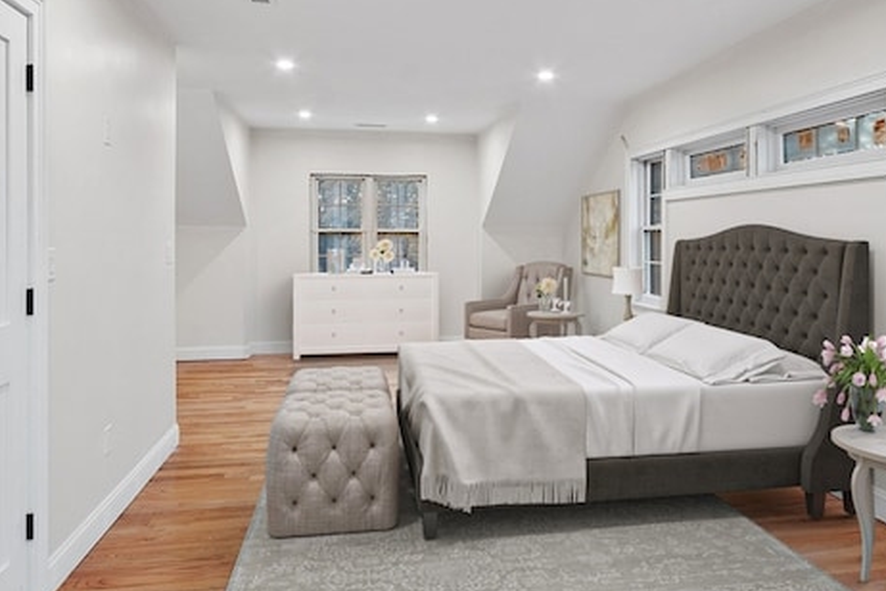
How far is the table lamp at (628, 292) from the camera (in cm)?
557.4
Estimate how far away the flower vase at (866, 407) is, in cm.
291.2
